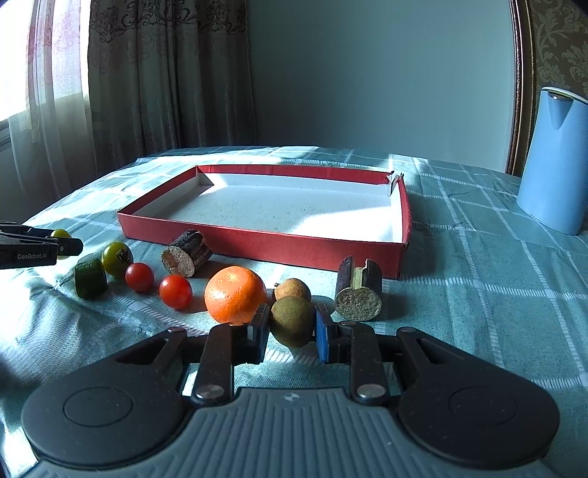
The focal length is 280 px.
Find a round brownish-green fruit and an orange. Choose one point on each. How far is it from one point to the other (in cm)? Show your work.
Round brownish-green fruit: pixel (292, 321), depth ≈ 12.6 cm
Orange: pixel (235, 294), depth ≈ 17.5 cm
Gap across the image ≈ 3.7 cm
Depth gap = 17.5 - 12.6 = 4.9 cm
Total distance = √(gap across the image² + depth gap²) = √(3.7² + 4.9²) = 6.1 cm
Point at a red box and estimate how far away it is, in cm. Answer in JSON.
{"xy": [264, 243], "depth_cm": 23.9}
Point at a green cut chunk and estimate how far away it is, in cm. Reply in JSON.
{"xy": [90, 282], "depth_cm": 19.7}
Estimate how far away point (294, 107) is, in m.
1.21
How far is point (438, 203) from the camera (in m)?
0.35
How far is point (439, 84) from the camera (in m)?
0.82
